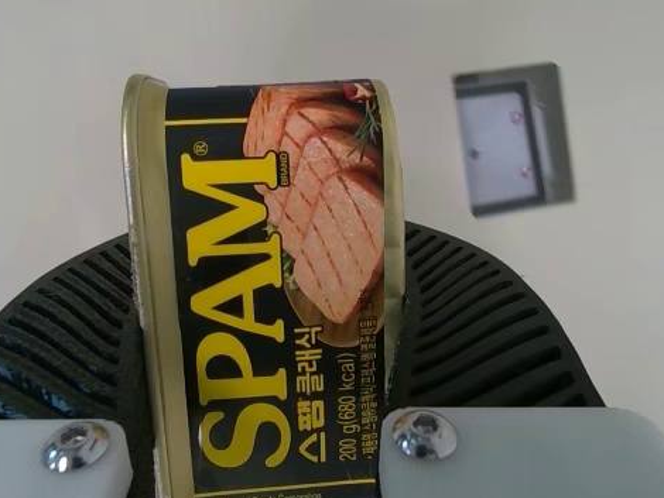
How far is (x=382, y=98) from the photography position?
95 millimetres

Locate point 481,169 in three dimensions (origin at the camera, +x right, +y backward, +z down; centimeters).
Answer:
(6.4, -23.8, -3.4)

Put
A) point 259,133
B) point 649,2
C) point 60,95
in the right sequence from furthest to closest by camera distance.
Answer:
point 649,2 > point 60,95 > point 259,133

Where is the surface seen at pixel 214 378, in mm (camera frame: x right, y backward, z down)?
(-20, -94, 22)

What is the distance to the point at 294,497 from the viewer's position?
0.330ft

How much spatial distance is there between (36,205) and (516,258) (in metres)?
0.195

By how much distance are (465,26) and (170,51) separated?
0.122 metres

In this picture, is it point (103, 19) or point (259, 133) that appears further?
point (103, 19)

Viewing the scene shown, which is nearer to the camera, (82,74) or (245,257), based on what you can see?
(245,257)

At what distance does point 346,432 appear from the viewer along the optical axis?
0.100 m

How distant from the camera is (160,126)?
0.089 m

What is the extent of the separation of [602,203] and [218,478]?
22.0 cm

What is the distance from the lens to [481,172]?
238 mm

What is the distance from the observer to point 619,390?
26.1 cm

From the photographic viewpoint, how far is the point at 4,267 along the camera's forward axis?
7.71 inches

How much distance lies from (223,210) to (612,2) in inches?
9.38

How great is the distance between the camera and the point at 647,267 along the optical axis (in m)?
0.261
